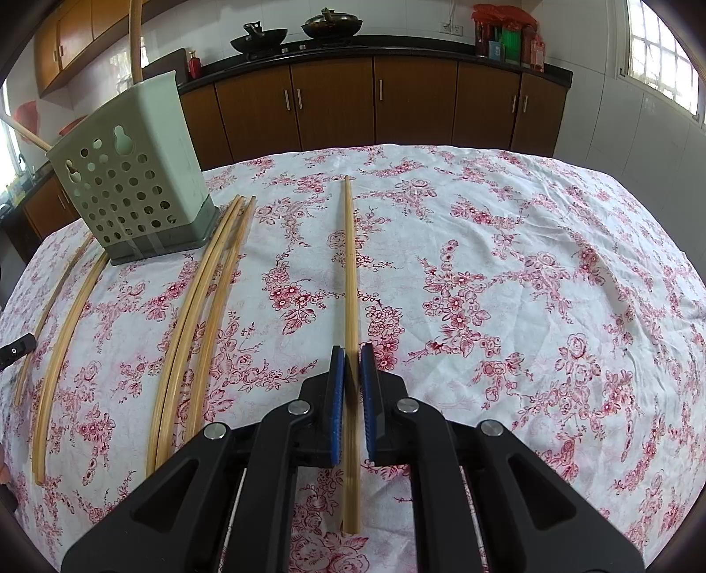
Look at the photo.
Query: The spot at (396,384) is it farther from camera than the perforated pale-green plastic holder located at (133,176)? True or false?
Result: False.
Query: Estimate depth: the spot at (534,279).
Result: Approximately 15.8 centimeters.
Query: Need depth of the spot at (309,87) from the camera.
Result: Roughly 101.0 centimeters from the viewpoint.
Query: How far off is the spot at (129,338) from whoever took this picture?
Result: The depth is 14.3 centimeters.
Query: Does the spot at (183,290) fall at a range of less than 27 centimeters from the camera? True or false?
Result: True.
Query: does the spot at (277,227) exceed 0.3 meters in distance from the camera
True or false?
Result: False.
